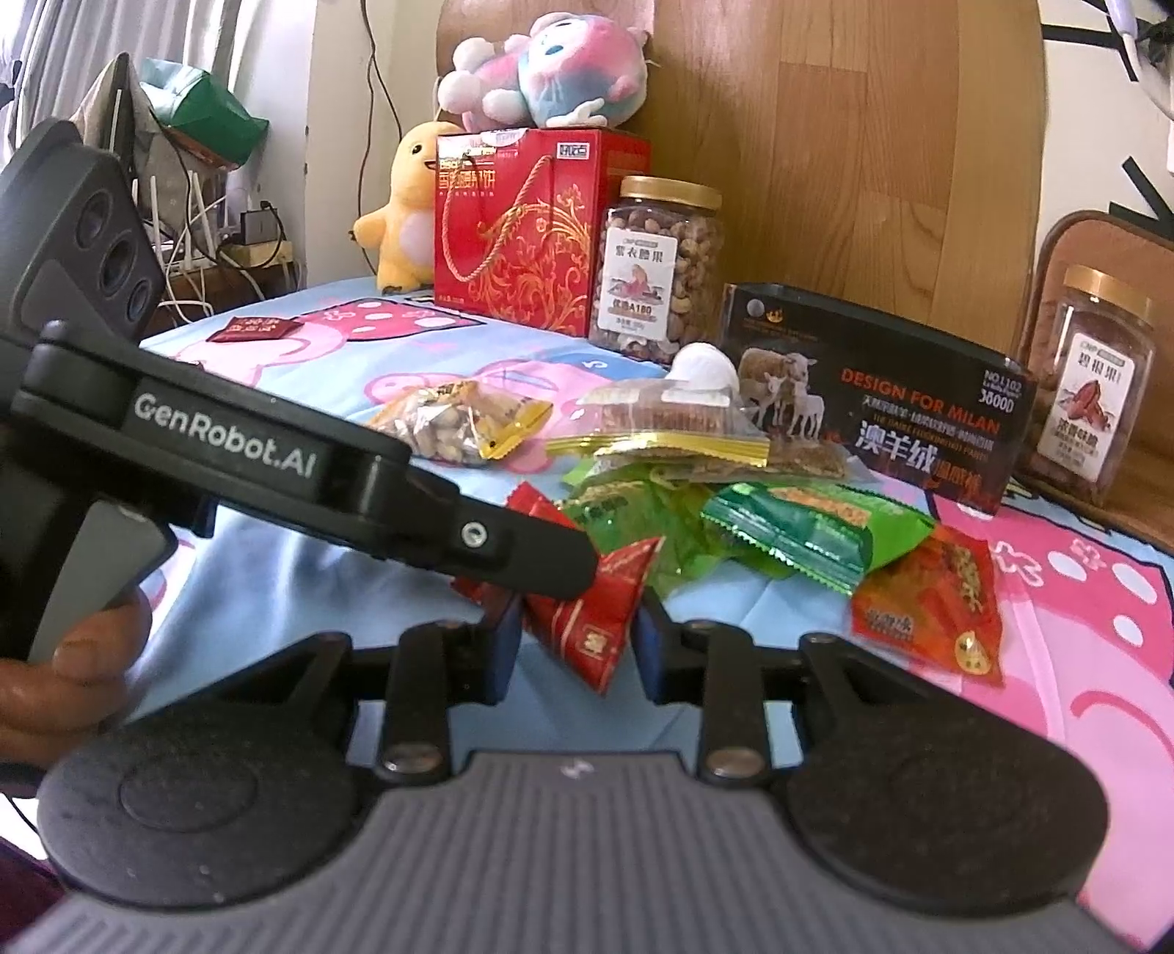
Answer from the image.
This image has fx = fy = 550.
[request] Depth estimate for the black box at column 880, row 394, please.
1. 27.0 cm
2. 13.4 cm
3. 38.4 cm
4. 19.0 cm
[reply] 1
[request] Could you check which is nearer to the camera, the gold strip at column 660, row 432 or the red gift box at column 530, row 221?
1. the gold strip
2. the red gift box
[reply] 1
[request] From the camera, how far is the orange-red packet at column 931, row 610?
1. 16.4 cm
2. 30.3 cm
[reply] 1
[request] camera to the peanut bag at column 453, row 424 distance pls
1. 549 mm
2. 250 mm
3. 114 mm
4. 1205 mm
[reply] 2
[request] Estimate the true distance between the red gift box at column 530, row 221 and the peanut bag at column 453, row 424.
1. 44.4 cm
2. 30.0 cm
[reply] 2
